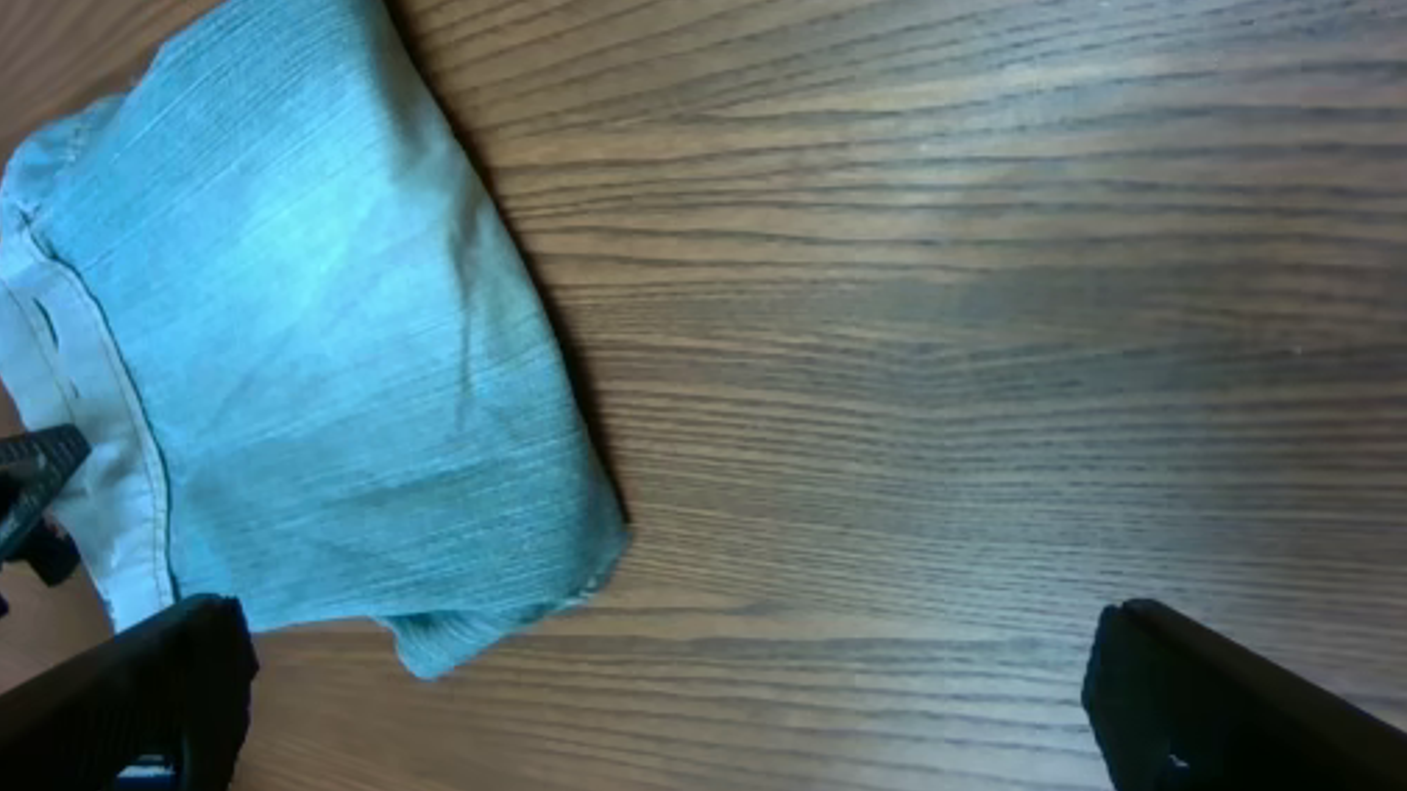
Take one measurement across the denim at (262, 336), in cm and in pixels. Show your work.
Physical size ≈ 23.8 cm
Endpoints: (133, 91), (439, 672)
Size in the image = sqrt((439 - 133)^2 + (672 - 91)^2) = 657 px
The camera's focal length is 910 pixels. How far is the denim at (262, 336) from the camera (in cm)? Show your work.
Depth = focal length * physical size / size in the image = 910 * 23.8 / 657 = 33.0 cm
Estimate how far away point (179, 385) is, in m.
0.39
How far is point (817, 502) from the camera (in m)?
0.29
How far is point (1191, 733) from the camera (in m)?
0.08
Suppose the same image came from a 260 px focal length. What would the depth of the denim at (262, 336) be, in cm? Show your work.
Depth = focal length * physical size / size in the image = 260 * 23.8 / 657 = 9.4 cm
